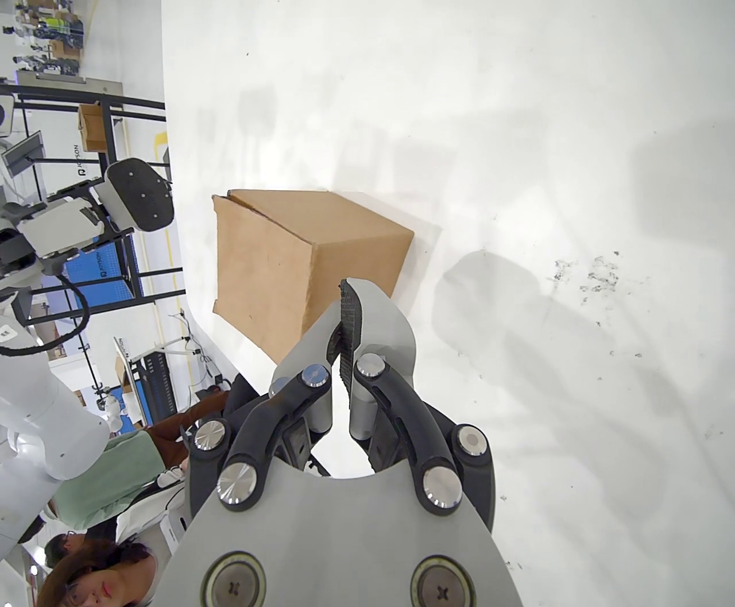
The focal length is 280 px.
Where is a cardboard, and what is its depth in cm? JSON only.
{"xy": [287, 249], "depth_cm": 13.2}
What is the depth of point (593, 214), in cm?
10.5
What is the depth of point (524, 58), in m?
0.109
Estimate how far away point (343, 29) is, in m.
0.169
